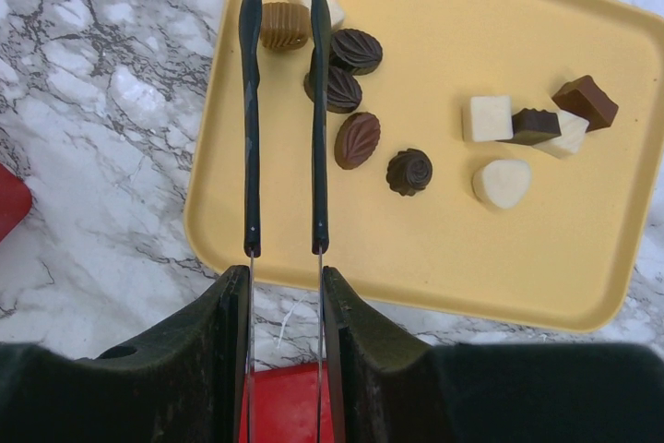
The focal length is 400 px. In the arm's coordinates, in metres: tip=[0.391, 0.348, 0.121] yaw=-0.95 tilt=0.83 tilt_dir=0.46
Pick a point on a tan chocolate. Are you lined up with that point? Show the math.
Tan chocolate: pixel (286, 26)
Spot straight below the gripper: (264, 246)
Offset right in the image ≈ 0.013 m
Offset up in the image ≈ 0.123 m
Image right, in the arm's axes = (cos(yaw), sin(yaw)) = (cos(-0.95), sin(-0.95)) = (0.582, -0.813)
Image up, in the arm's axes = (-sin(yaw), cos(yaw)) = (0.813, 0.582)
Move = offset right · image right + offset up · image up = 0.013 · (0.582, -0.813) + 0.123 · (0.813, 0.582) = (0.108, 0.061) m
Target = tip + move = (0.391, 0.348) + (0.108, 0.061) = (0.499, 0.409) m
Length of the move = √(0.108² + 0.061²) = 0.124 m
Lined up (within 0.02 m)? 0.124 ≥ 0.02, so no
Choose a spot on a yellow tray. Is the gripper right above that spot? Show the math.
Yellow tray: pixel (459, 248)
Spot straight below the gripper: (264, 246)
Offset right in the image ≈ 0.131 m
Offset up in the image ≈ -0.005 m
Image right, in the arm's axes = (cos(yaw), sin(yaw)) = (cos(-0.95), sin(-0.95)) = (0.582, -0.813)
Image up, in the arm's axes = (-sin(yaw), cos(yaw)) = (0.813, 0.582)
Move = offset right · image right + offset up · image up = 0.131 · (0.582, -0.813) + (-0.005) · (0.813, 0.582) = (0.072, -0.109) m
Target = tip + move = (0.391, 0.348) + (0.072, -0.109) = (0.463, 0.239) m
Length of the move = √(0.072² + (-0.109)²) = 0.131 m
Lined up (within 0.02 m)? 0.131 ≥ 0.02, so no
